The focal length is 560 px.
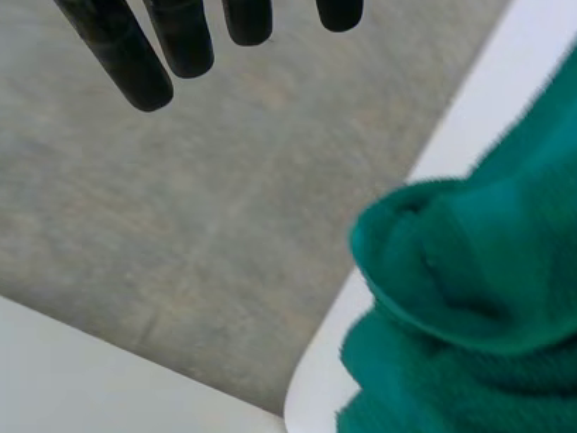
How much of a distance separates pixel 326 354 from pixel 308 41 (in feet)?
0.90

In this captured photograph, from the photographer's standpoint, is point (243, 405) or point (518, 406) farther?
point (243, 405)

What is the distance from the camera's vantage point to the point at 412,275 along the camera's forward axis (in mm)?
293

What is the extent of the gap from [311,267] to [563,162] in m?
0.30

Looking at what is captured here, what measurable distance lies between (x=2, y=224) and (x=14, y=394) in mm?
156

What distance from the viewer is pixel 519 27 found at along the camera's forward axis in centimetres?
45.7

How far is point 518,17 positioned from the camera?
0.47 meters

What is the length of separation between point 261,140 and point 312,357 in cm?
20.2

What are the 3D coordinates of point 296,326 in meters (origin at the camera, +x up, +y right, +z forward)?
(-0.104, 0.009, 0.522)

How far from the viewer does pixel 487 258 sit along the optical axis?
257 millimetres

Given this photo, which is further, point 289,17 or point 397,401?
point 289,17

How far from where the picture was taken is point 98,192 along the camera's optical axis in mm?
474

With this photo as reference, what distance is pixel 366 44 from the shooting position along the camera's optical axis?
495 millimetres

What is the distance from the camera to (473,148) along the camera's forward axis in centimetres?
42.7

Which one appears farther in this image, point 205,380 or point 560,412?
point 205,380

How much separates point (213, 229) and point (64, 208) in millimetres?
120

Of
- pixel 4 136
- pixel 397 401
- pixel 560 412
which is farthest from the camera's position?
pixel 4 136

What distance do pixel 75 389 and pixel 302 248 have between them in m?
0.22

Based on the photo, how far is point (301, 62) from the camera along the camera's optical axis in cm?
48.7

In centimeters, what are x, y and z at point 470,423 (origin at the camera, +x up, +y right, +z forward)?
(-9.0, 7.8, 22.8)

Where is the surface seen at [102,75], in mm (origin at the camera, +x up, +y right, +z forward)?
(111, -146, 461)

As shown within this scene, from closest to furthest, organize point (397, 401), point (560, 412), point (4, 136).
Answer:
1. point (560, 412)
2. point (397, 401)
3. point (4, 136)

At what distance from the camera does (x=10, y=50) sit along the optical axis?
0.45 m
